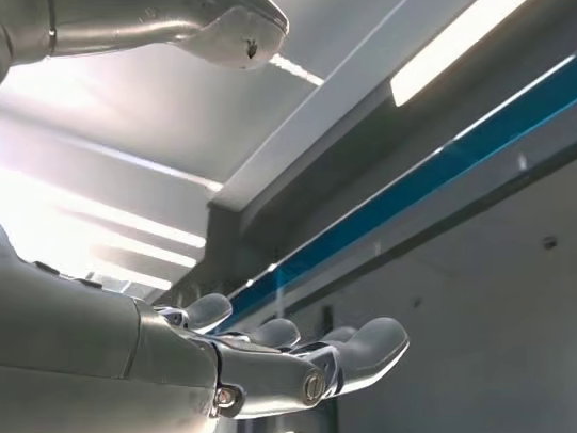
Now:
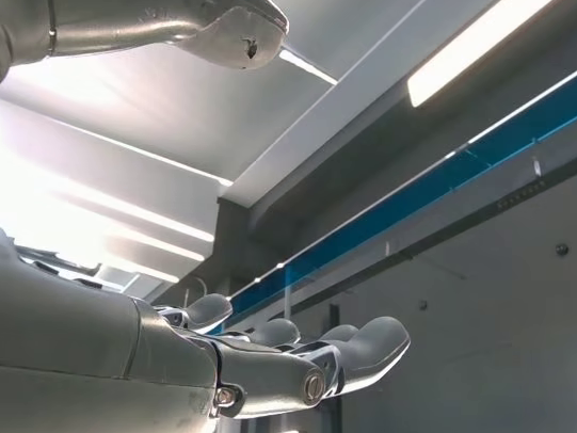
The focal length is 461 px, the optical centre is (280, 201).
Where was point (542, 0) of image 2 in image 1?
out of view
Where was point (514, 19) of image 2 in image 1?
[494, 16]
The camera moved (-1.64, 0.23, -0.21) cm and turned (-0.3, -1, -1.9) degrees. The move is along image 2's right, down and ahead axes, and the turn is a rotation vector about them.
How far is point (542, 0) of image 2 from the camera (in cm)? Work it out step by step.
Same point in image 1: out of view, so can't triangulate
Depth ~ 152.6 cm
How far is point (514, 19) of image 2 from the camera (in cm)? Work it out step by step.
Same point in image 1: (494, 16)
Lens distortion: small
Without the rotation = (494, 16) rotated by (0.3, 1, 1.9) degrees = (510, 19)
Parallax in x = 510 - 514 = -4 px, too small to triangulate
Depth ~ 159.3 cm
